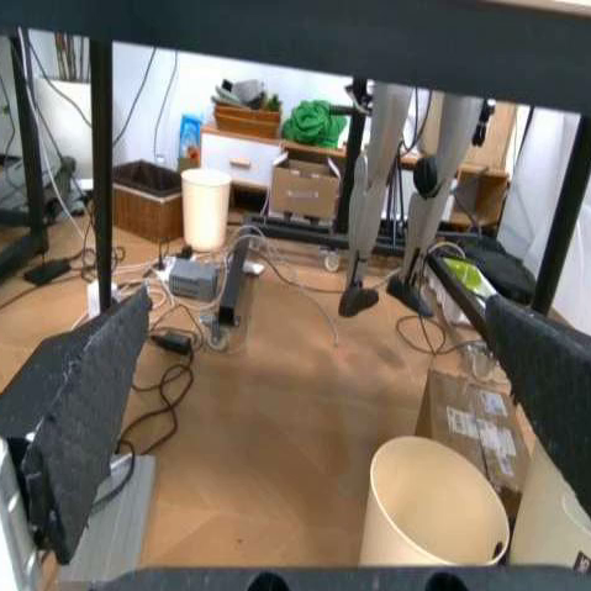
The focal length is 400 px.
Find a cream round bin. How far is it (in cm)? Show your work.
Position in the image: (436, 512)
Endpoints: (368, 500), (500, 500)
Size in pixels = 500 - 368 = 132 px
Actual size: about 23.0 cm
Depth = focal length * actual size / size in pixels = 400 * 23.0 / 132 = 69.7 cm
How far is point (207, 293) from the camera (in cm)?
162.8
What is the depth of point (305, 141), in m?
2.296
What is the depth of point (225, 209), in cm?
198.2
